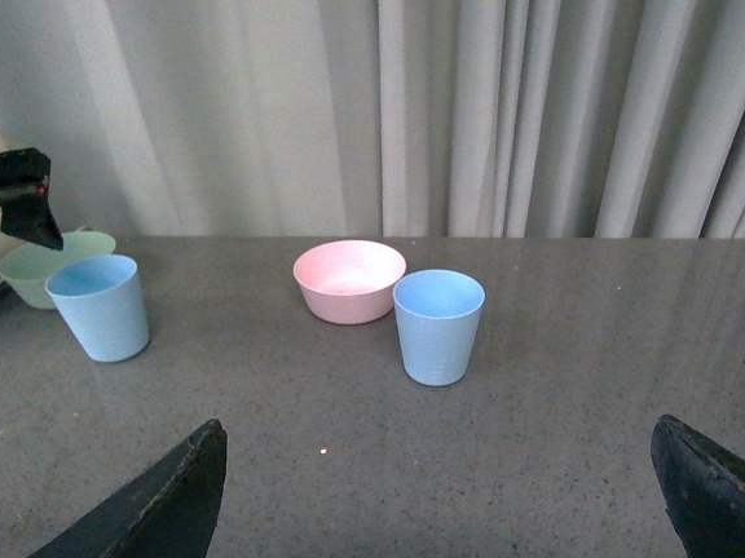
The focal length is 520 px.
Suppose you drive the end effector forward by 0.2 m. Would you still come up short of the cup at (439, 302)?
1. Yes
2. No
1
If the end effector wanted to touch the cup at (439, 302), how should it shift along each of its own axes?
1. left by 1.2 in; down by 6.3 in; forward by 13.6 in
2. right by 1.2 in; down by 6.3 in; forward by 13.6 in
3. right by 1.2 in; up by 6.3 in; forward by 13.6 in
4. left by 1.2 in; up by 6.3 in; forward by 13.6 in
2
